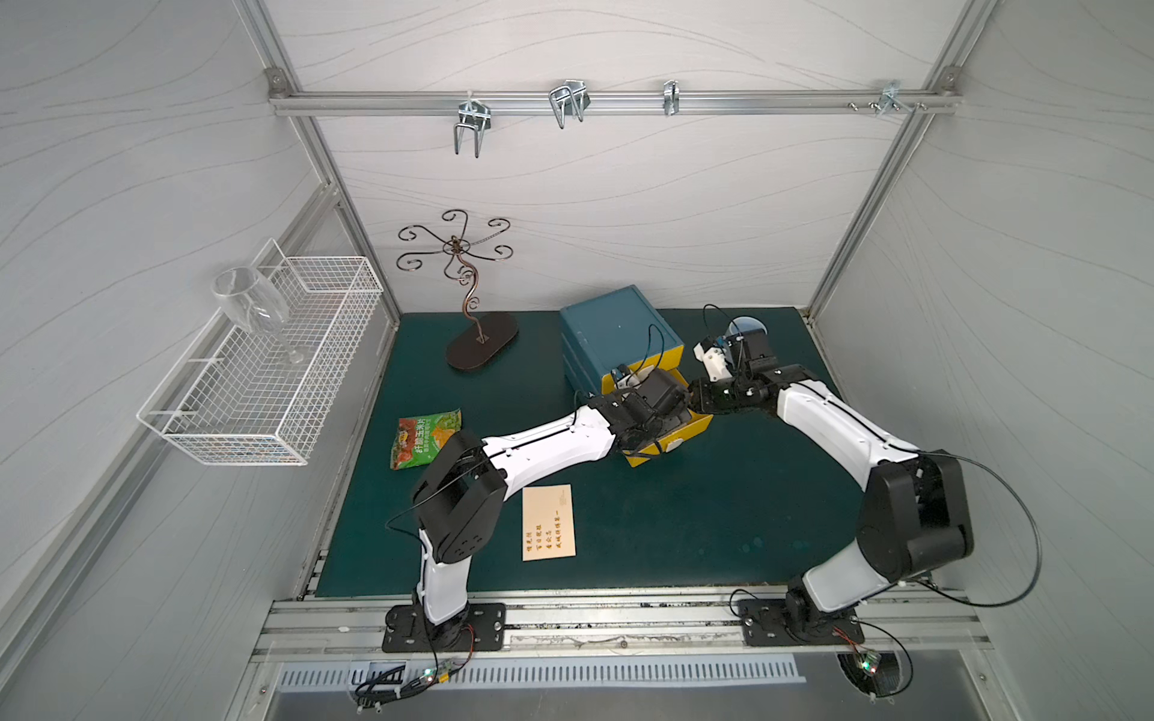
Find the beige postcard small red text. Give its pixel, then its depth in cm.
(549, 530), 86.0 cm
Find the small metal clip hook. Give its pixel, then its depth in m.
(670, 100), 0.799 m
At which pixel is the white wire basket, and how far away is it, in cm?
(296, 342), 74.8 cm
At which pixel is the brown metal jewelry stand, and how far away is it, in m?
(476, 348), 1.130 m
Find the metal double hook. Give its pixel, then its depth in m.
(475, 115), 0.798 m
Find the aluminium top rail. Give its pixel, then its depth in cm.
(305, 103), 80.1 cm
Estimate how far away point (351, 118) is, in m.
0.862
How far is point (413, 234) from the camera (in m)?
0.927
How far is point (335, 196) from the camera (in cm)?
94.2
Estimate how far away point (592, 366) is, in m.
0.841
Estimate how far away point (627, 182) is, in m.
0.983
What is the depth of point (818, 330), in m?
1.274
